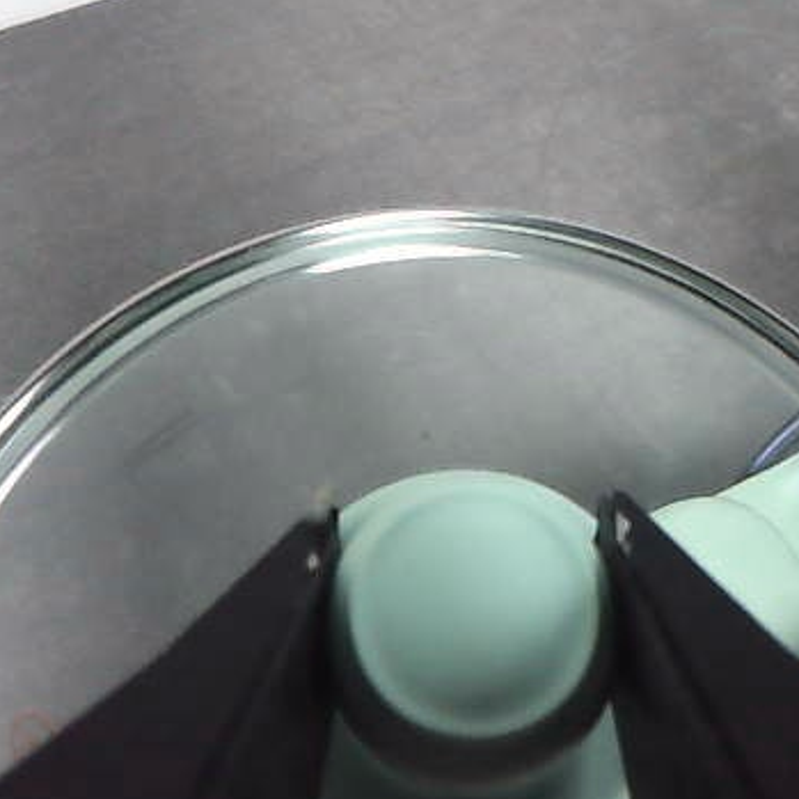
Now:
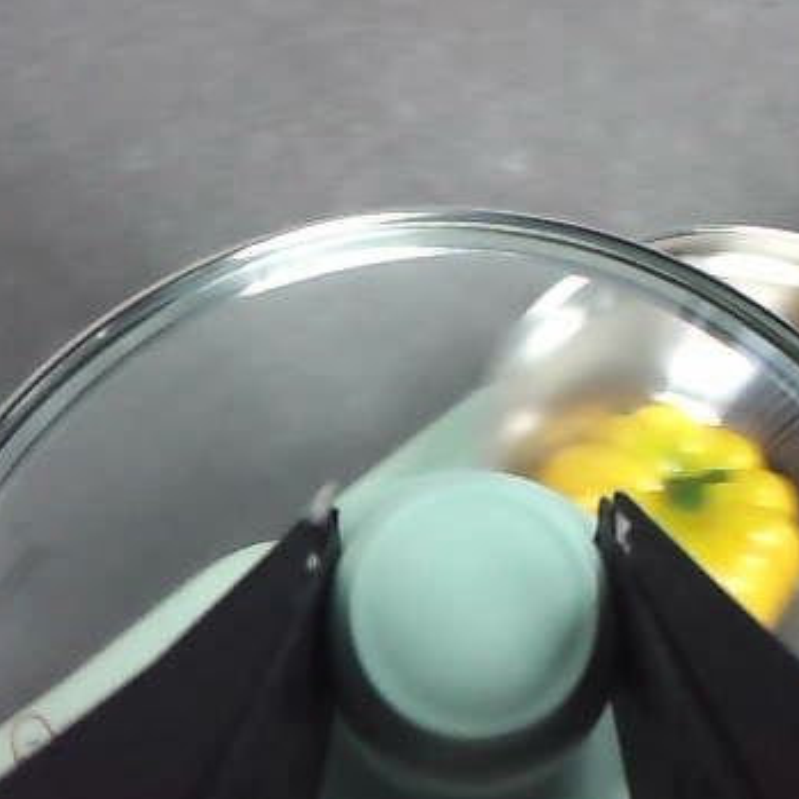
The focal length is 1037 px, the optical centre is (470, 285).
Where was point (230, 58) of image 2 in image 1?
[626, 42]
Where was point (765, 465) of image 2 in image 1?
out of view
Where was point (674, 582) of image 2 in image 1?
on the gripper
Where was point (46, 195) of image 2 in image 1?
[455, 143]
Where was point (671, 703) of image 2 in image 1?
on the gripper
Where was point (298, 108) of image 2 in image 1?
[689, 99]
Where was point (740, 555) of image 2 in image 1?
out of view
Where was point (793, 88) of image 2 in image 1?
out of view
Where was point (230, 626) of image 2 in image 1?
on the gripper
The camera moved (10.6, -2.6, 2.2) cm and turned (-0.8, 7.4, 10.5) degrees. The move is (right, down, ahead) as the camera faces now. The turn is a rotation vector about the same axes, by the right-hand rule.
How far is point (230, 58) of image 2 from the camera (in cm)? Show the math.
In image 1: (626, 42)
Lens distortion: small
Corrected for the turn = (626, 42) rotated by (0.8, -7.4, -10.5) degrees = (444, 17)
Disparity in x = 444 − 230 = 214 px
Pixels from centre = 444 − 470 = -26 px
Depth = (focal length × move right − pixels from centre × move ahead) ÷ disparity = (1037 × 10.6 − (-26) × 2.2) ÷ 214 = (10992.2 − (-57.2)) ÷ 214 = 11049.4 ÷ 214 = 51.6 cm
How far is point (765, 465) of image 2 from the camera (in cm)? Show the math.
In image 1: out of view, so can't triangulate
Depth by eye ≈ 25.2 cm
